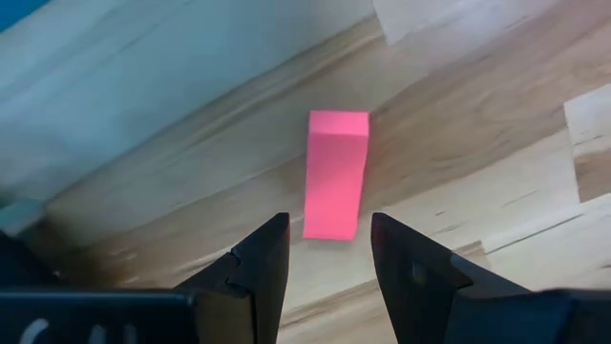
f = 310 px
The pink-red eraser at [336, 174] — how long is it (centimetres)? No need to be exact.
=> 5 centimetres, roughly.
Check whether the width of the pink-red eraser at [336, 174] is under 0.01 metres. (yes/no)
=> No.
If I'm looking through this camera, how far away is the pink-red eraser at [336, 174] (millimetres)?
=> 115 millimetres from the camera.
